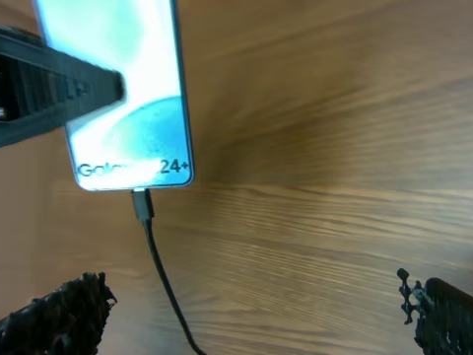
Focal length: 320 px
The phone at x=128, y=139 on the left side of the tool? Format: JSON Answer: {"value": true}
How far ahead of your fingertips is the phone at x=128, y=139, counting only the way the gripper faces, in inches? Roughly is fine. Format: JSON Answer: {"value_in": 5}
